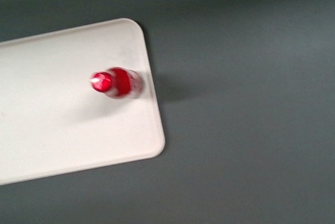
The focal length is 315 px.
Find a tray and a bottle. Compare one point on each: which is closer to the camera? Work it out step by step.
Tray: at (32, 126), depth ~ 61.6 cm
Bottle: at (116, 81), depth ~ 45.5 cm
Depths: 45.5 < 61.6
Closer to the camera: bottle
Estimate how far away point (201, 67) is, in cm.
59.9
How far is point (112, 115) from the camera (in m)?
0.612
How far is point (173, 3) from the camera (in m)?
0.580
